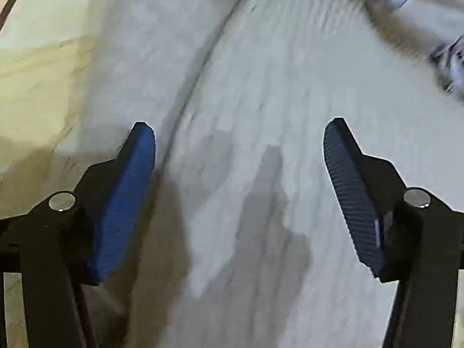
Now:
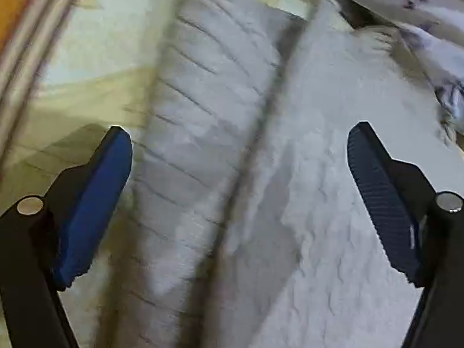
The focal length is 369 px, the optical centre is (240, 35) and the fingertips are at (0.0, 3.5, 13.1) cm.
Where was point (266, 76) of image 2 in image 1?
[203, 42]
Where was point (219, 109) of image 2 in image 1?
[157, 75]
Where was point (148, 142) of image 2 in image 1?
[94, 105]
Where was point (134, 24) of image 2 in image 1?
out of view
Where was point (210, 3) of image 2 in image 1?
out of view
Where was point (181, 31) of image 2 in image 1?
[122, 3]
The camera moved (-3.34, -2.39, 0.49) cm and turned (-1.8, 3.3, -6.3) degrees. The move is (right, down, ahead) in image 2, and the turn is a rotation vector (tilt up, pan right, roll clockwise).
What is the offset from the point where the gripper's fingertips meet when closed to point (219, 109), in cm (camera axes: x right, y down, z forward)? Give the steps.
Same point in image 1: (157, 75)
Lens distortion: small
Corrected for the turn = (157, 75) rotated by (1.8, -3.3, 6.3) degrees = (131, 53)
Disparity in x = 131 - 219 = -88 px
Pixels from centre = 131 - 240 = -109 px
Depth = (focal length * move right - pixels from centre * move ahead) / disparity = (369 * (-3.34) - (-109) * 0.49) / (-88) = (-1232.46 - (-53.41)) / (-88) = -1179.05 / (-88) = 13.4 cm
Right of the camera = (x - centre x) * depth / focal length = (219 - 240) * 13.4 / 369 = -0.8 cm
Down from the camera = (y - centre y) * depth / focal length = (109 - 35) * 13.4 / 369 = 2.7 cm
Offset = (right, down, depth) - fingertips = (-0.8, 2.7, 13.4) - (0.0, 3.5, 13.1) = (-0.8, -0.8, 0.3) cm
Would closing now pinch that exact spot? maybe
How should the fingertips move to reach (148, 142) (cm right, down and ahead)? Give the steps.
Same point in image 1: (94, 105)
Lens distortion: too large to triangulate
Depth by eye: about 12.0 cm
Right of the camera: about -3.1 cm
Down from the camera: about 3.7 cm
Offset = (right, down, depth) - fingertips = (-3.1, 3.7, 12.0) - (0.0, 3.5, 13.1) = (-3.1, 0.2, -1.1) cm
Would closing now pinch that exact spot? maybe
